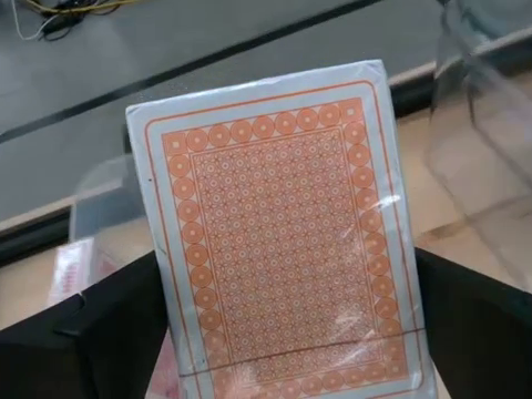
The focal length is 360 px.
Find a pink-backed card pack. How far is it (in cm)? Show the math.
Pixel: (266, 154)
Endpoints: (161, 270), (408, 227)
Size in pixels = √((408 - 161)² + (270 - 227)²) = 251 px
True size ≈ 6.3 cm
Distance = focal length · true size / size in pixels = 360 · 6.3 / 251 = 9.0 cm
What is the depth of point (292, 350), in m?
0.09
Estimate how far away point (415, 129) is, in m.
0.28
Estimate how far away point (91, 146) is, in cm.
160.4
